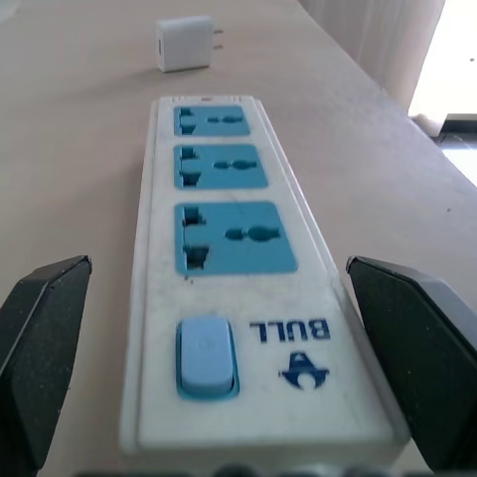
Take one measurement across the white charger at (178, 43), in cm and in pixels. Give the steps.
Actual size ~ 4.6 cm
Edge pixels: (156, 46), (212, 40)
Apparent size = sqrt((212 - 156)**2 + (46 - 40)**2) = 56 px
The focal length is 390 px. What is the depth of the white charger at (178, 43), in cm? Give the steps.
Distance = focal length * actual size / apparent size = 390 * 4.6 / 56 = 32.0 cm
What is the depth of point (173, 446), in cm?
7.0
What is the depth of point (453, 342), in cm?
6.3
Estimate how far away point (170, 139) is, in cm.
16.1
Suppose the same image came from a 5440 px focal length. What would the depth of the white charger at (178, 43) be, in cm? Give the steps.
Distance = focal length * actual size / apparent size = 5440 * 4.6 / 56 = 446.9 cm
